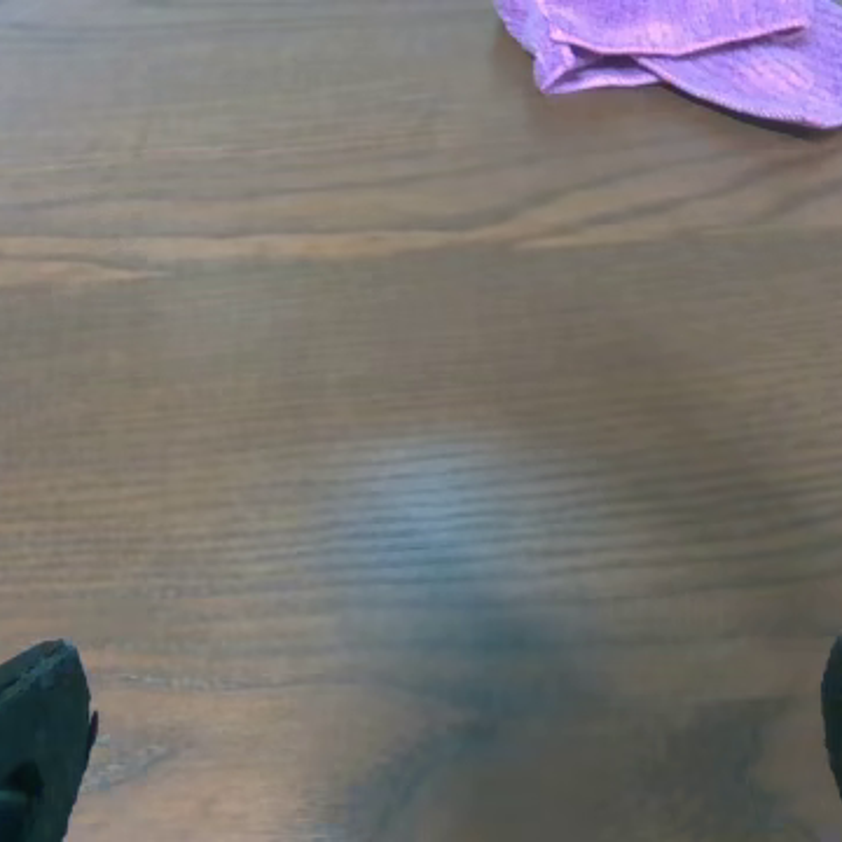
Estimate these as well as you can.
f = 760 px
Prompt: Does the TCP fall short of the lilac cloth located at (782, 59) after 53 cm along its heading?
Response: No

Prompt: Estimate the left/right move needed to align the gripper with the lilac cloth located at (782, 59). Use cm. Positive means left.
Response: -16.0

